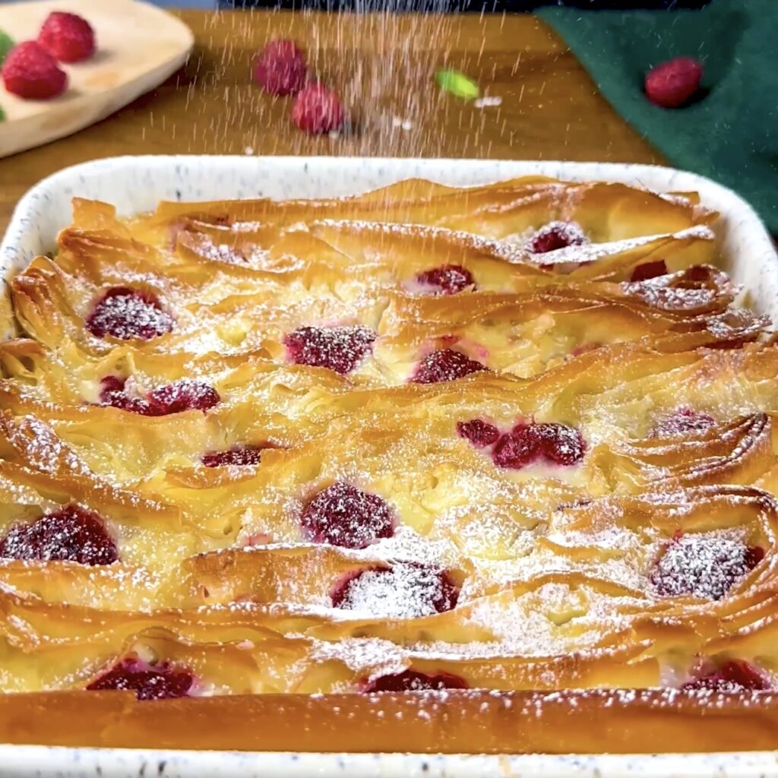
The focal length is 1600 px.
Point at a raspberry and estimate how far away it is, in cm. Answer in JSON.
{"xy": [397, 591], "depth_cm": 36.5}
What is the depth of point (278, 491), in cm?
38.4
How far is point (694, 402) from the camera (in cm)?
41.1
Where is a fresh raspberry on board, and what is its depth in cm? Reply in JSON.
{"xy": [674, 82], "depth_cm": 54.8}
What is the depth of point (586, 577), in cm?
36.5
